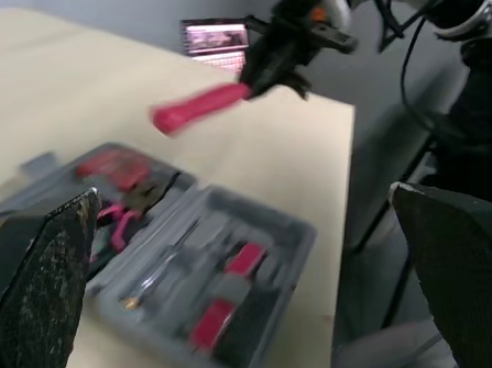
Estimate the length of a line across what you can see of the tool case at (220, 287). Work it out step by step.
Real size ≈ 12.5 cm
Edge pixels: (126, 248), (283, 314)
Apparent size = √((283 - 126)² + (314 - 248)²) = 170 px
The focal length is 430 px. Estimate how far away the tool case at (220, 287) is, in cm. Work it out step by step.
Depth = focal length × real size / apparent size = 430 × 12.5 / 170 = 31.6 cm
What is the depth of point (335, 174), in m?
0.543
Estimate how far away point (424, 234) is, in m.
0.091
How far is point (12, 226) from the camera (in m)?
0.072
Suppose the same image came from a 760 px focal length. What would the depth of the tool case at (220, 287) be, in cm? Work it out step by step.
Depth = focal length × real size / apparent size = 760 × 12.5 / 170 = 55.9 cm
